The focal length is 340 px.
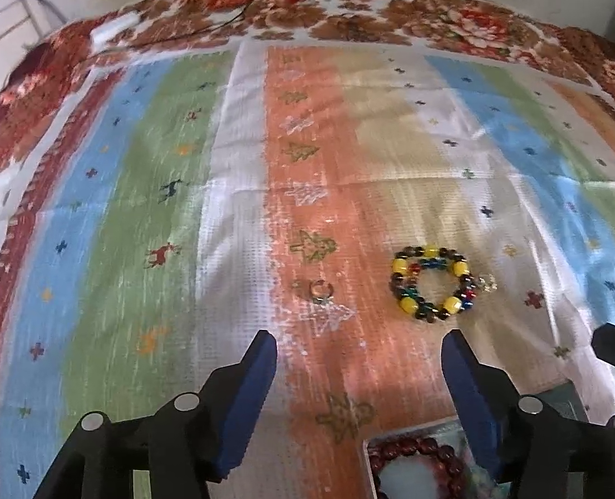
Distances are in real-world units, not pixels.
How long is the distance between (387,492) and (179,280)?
0.227 m

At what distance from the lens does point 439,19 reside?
0.701 m

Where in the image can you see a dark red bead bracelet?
[419, 479]

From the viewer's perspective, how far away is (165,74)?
0.523 meters

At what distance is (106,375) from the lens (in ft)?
0.729

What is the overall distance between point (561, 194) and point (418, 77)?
32.1 centimetres

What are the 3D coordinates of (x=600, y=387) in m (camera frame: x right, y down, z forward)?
(0.246, 0.121, 0.195)

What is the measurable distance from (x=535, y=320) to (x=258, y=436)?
0.810ft

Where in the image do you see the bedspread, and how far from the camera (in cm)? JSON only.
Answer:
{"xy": [158, 198], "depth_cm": 33.5}

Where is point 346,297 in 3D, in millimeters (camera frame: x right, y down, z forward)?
(31, 39, 274)

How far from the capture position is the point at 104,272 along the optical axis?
0.281 meters

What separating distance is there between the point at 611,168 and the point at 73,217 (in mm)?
806

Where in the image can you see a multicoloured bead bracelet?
(431, 290)

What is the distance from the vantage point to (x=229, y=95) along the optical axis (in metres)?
0.465

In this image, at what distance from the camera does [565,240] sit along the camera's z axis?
307 mm

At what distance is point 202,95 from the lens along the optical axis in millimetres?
468

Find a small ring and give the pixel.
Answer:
(320, 290)

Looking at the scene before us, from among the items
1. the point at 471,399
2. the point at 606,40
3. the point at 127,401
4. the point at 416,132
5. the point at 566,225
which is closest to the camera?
the point at 471,399

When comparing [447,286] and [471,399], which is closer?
[471,399]

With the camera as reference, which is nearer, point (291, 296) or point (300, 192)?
point (291, 296)

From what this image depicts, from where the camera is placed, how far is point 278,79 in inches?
19.54
